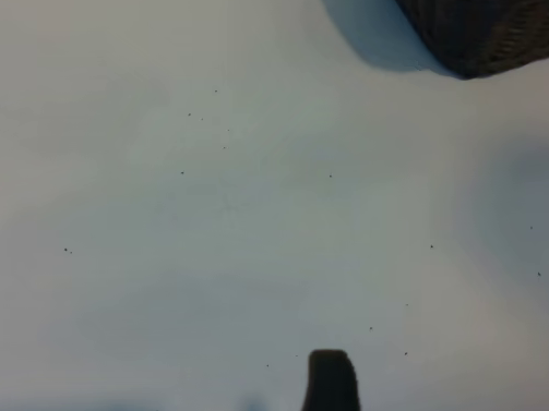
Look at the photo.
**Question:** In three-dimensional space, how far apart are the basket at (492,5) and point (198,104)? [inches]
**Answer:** Best guess: 7.7 in.

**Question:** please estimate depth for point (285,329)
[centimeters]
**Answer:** Its depth is about 31.4 cm.

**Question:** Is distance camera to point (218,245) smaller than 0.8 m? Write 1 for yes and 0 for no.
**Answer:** 1

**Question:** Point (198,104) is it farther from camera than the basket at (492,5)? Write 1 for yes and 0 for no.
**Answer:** 1

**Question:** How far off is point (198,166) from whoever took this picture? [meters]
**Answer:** It's 0.368 m away.

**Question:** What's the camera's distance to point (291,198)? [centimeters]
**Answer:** About 35.4 cm.

